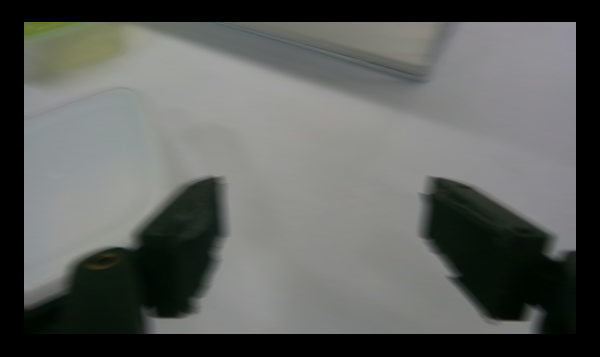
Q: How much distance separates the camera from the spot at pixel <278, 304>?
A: 6.5 inches.
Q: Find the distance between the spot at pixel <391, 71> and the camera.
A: 10.1 inches.
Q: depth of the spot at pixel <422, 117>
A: 9.0 inches.
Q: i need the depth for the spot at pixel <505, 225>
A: 2.7 inches.
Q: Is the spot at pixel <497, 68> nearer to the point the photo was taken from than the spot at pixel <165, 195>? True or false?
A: False.
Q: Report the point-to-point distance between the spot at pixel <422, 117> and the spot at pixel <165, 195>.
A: 7.8 inches.
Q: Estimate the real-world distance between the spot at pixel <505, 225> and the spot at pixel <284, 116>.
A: 7.9 inches.
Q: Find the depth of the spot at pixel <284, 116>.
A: 9.7 inches.
